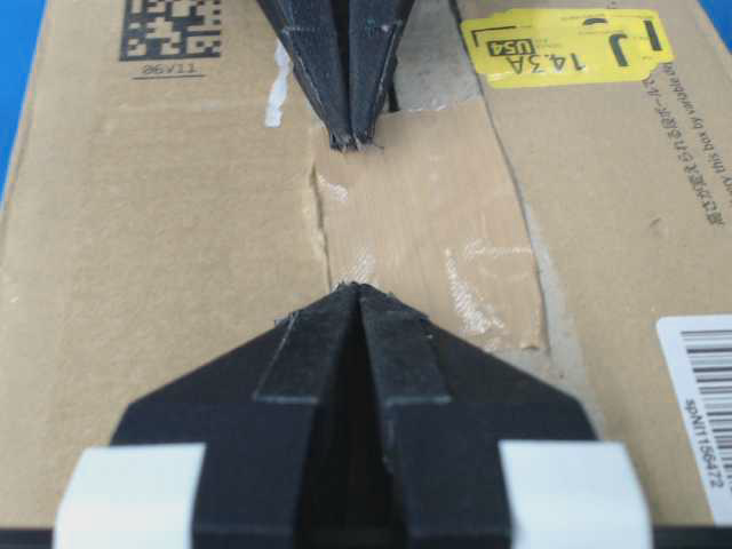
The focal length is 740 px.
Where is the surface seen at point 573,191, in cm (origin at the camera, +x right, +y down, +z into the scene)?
(5.5, -2.4, 19.2)

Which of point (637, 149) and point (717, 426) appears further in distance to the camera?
point (637, 149)

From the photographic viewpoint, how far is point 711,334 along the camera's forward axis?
16.9 cm

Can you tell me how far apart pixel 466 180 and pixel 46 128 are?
0.386 ft

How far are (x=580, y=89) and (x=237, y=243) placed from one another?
0.107 meters

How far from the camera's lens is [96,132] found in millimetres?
207

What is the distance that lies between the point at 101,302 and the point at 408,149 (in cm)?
8.7

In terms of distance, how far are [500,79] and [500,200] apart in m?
0.044

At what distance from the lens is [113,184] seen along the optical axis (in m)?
0.196

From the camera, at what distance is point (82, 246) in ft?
0.607

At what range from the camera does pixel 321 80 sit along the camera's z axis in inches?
6.95

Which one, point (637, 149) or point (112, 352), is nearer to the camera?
point (112, 352)

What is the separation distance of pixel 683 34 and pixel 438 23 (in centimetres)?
7.4

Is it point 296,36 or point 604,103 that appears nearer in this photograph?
point 296,36

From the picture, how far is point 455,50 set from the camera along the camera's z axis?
21.8 cm

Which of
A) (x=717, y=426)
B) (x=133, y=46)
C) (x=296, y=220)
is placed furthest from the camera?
(x=133, y=46)

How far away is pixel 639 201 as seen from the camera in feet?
0.627

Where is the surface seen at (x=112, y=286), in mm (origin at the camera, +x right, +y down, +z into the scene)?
(-60, 1, 179)

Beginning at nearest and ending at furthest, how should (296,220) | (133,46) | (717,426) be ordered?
(717,426), (296,220), (133,46)

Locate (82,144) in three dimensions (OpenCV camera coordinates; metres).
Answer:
(-0.077, -0.038, 0.204)

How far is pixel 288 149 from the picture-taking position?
200 mm

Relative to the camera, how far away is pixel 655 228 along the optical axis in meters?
0.187

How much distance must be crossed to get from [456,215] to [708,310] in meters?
0.063
